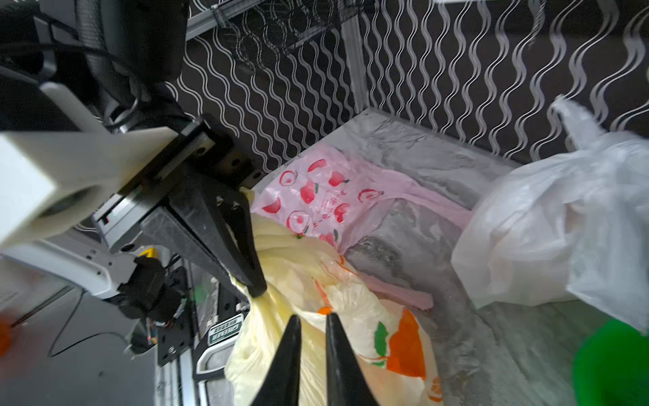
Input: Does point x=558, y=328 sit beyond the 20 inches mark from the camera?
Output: no
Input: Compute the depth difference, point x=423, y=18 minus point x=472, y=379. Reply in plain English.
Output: Behind point x=472, y=379, at a greater camera distance, sits point x=423, y=18, by 8.9 inches.
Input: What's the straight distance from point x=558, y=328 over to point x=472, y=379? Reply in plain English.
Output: The distance separating point x=558, y=328 and point x=472, y=379 is roughly 5.3 inches.
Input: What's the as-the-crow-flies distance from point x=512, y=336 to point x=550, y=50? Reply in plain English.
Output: The direct distance between point x=512, y=336 and point x=550, y=50 works out to 16.8 inches.
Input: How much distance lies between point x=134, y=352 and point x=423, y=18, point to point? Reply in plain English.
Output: Point x=423, y=18 lies at a distance from point x=134, y=352 of about 36.2 inches.
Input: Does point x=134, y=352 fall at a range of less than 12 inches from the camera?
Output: no
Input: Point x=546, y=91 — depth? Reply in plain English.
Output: Looking through the camera, point x=546, y=91 is about 16.0 inches away.
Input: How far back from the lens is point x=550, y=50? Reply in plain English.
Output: From the viewpoint of this photo, point x=550, y=50 is 14.8 inches away.
